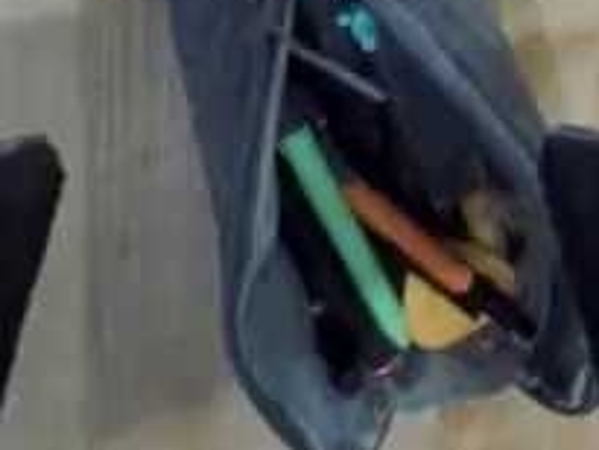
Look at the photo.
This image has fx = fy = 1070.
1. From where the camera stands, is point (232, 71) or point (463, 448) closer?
Point (232, 71) is closest.
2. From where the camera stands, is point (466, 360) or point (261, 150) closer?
Point (261, 150) is closest.
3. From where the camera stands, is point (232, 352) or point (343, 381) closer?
Point (232, 352) is closest.
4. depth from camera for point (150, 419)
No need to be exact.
I'd say 42 cm.
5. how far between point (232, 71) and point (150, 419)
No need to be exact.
Around 18 cm.
